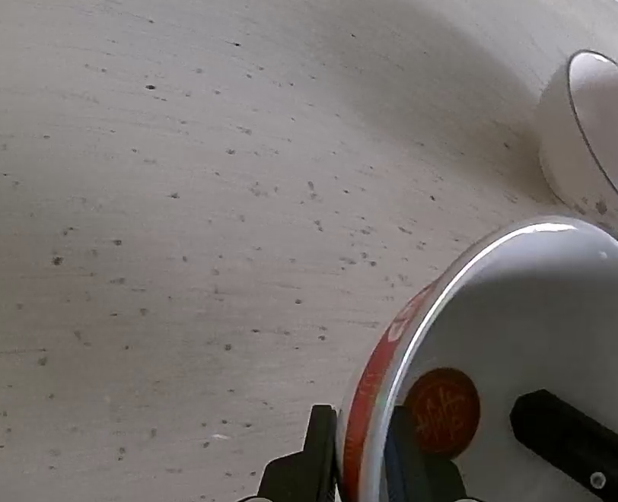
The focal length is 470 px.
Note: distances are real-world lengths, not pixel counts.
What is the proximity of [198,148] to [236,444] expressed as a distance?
0.10 metres

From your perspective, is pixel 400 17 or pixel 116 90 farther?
pixel 400 17

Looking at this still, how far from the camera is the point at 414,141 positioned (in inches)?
7.89

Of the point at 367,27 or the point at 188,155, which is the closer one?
the point at 188,155

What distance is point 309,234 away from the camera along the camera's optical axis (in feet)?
0.56

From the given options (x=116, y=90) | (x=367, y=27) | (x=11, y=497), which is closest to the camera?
(x=11, y=497)

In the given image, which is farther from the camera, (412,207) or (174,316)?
(412,207)

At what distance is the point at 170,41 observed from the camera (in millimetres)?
177

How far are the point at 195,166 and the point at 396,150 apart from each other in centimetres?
8.4

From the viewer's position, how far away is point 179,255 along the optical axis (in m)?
0.15

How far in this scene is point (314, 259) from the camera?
16.9 cm

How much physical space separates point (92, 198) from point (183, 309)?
0.05 m

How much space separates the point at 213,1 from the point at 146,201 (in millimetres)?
102

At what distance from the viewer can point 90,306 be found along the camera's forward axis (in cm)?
14.0

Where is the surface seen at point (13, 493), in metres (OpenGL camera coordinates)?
(-0.097, -0.073, -0.113)

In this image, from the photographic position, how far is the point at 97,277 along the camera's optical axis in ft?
0.47

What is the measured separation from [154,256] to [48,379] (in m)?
0.05

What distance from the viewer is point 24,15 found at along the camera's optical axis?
6.30 inches

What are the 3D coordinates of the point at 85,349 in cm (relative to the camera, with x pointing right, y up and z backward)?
(-7.1, -2.9, -13.5)

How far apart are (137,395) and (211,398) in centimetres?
2.4

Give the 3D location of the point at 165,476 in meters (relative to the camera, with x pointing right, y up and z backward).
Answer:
(-0.047, -0.069, -0.131)

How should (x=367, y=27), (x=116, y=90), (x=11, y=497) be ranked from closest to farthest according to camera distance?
(x=11, y=497)
(x=116, y=90)
(x=367, y=27)

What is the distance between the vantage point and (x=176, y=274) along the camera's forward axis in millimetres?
152
